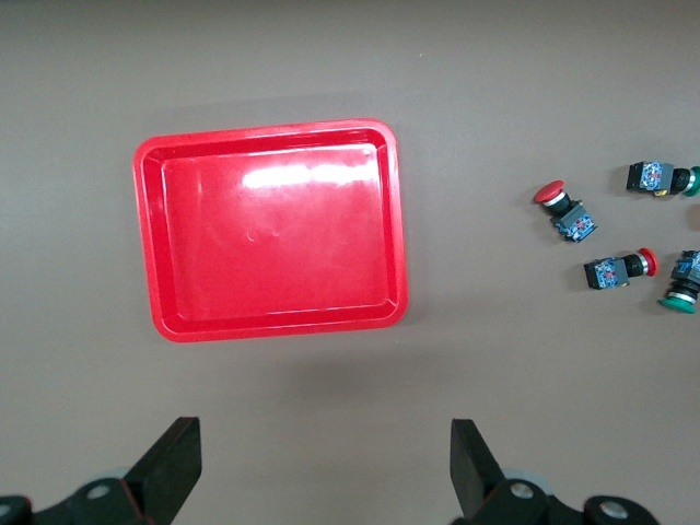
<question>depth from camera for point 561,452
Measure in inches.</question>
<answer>Roughly 23.2 in.</answer>
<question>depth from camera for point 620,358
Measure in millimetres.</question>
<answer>Roughly 575 mm.</answer>
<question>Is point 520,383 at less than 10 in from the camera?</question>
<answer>No.</answer>
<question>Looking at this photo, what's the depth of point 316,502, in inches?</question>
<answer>Roughly 23.7 in.</answer>
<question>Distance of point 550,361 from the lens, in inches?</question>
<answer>Roughly 22.7 in.</answer>
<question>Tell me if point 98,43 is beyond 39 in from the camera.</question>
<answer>No.</answer>
